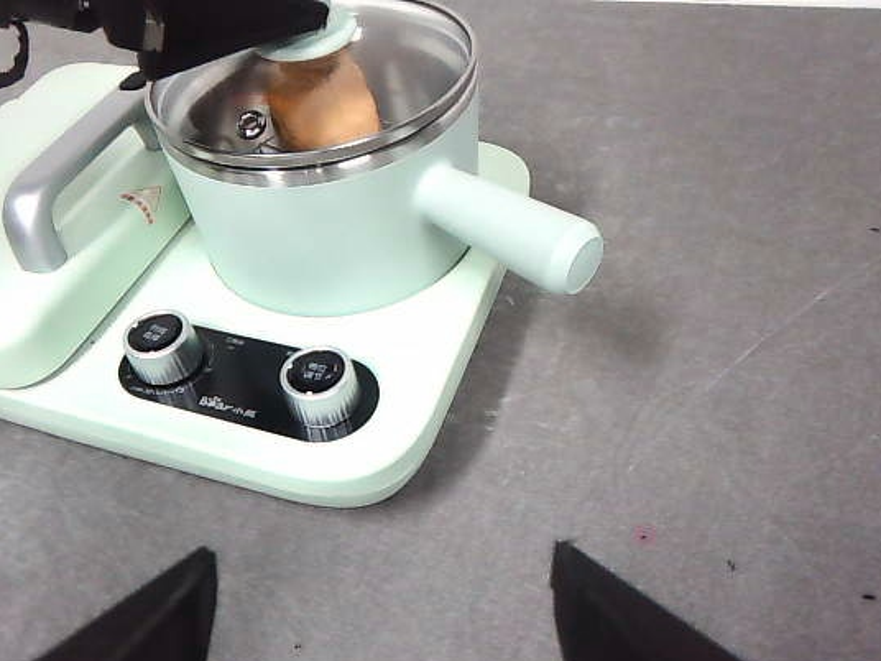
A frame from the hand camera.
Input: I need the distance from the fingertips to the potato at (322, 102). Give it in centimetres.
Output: Approximately 28.2 centimeters.
